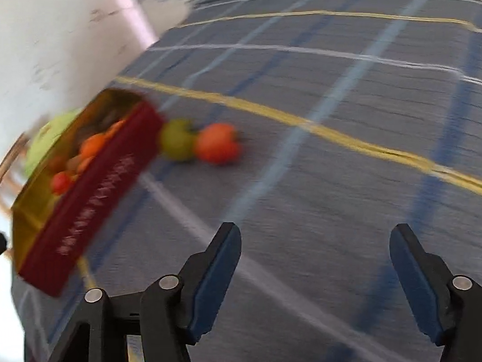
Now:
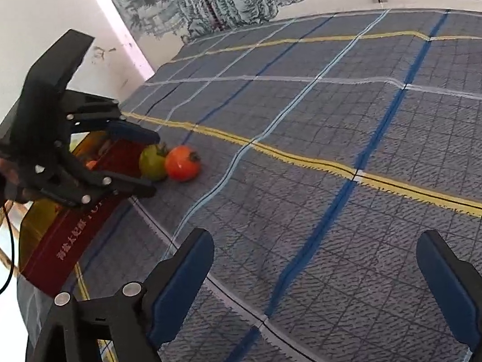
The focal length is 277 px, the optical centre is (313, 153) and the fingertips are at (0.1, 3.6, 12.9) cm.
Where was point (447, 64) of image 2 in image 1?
out of view
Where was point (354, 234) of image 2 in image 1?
[447, 236]
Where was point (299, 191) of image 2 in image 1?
[380, 186]
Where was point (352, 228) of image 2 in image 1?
[444, 230]
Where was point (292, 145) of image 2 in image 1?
[357, 130]
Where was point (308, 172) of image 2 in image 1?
[384, 164]
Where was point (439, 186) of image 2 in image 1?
out of view
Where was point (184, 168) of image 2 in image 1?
[224, 150]
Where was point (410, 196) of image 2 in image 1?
out of view
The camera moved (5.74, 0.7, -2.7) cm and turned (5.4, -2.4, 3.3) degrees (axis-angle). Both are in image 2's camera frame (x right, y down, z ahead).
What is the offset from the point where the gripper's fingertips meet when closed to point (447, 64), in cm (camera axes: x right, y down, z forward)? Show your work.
Same point in image 1: out of view, so can't triangulate
Depth by eye ≈ 24.3 cm
Right of the camera ≈ 13.3 cm
Down from the camera ≈ -8.9 cm
From the fingertips = (right, down, depth) - fingertips = (13.3, -8.9, 24.3) - (0.1, 3.6, 12.9) = (13.2, -12.5, 11.4) cm
Between the fingers? no
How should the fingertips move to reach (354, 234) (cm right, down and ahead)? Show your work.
Same point in image 1: (447, 236)
Lens distortion: too large to triangulate
Depth by eye ≈ 15.1 cm
Right of the camera = (x - centre x) · depth / focal length = (354 - 313) · 15.1 / 277 = 2.2 cm
Down from the camera = (y - centre y) · depth / focal length = (234 - 153) · 15.1 / 277 = 4.4 cm
From the fingertips = (right, down, depth) - fingertips = (2.2, 4.4, 15.1) - (0.1, 3.6, 12.9) = (2.1, 0.8, 2.2) cm
Between the fingers? no
